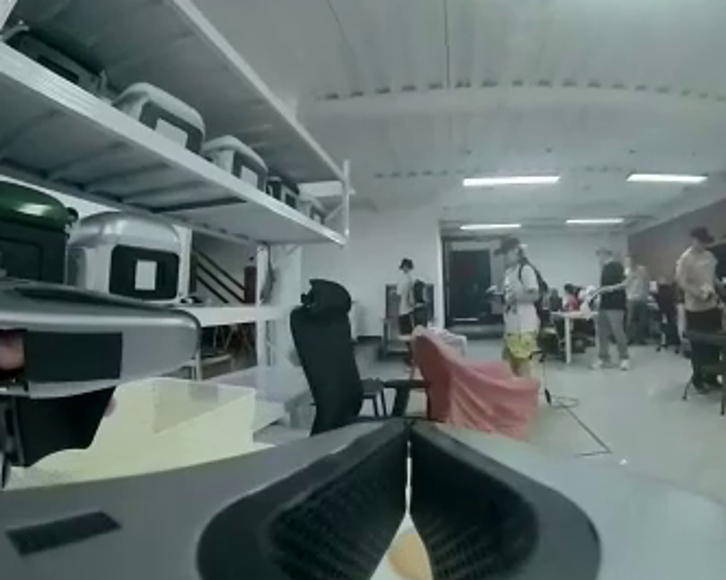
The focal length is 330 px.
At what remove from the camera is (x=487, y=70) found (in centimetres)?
214.8

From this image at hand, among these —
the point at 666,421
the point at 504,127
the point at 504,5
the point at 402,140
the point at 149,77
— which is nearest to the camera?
the point at 149,77

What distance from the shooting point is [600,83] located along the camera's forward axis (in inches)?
79.27

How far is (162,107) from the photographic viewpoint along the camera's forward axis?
85.2 centimetres

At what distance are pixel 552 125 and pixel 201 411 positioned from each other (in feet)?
11.88

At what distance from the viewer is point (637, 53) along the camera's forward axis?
1548mm

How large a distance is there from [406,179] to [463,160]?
3.135ft

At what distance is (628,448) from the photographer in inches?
65.65

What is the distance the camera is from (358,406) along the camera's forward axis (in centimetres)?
155.9

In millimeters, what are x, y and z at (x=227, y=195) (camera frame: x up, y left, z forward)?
(349, 517, 1198)

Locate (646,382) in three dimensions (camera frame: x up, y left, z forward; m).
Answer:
(-1.083, -2.997, 2.722)

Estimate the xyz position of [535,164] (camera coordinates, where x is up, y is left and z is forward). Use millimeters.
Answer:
(1638, -2220, 3720)

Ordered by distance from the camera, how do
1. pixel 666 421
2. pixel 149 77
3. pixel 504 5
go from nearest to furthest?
pixel 149 77
pixel 504 5
pixel 666 421

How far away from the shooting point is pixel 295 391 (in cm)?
154.2

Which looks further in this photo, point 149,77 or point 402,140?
point 402,140

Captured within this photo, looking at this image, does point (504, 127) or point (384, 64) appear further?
point (504, 127)

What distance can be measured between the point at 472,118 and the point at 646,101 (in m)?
1.65

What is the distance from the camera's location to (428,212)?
17.254ft

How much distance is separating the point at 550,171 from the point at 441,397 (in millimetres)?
3713

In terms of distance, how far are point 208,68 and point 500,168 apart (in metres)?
3.92

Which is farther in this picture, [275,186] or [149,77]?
[275,186]

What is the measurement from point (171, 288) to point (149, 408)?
46.5 centimetres

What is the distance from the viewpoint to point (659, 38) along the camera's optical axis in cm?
133.7
